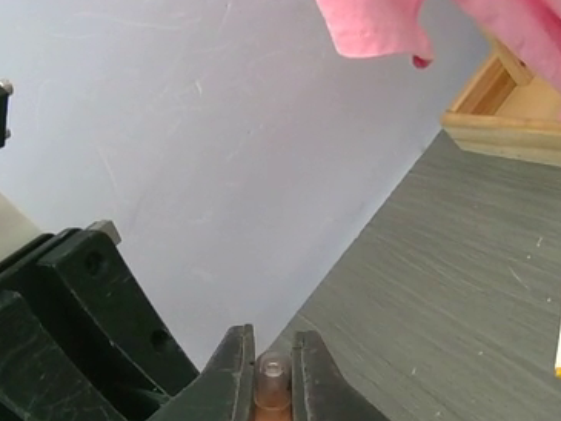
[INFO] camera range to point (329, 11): 405 mm
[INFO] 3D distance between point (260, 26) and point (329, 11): 327 mm
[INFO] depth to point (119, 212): 705 mm
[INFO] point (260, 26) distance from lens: 717 mm
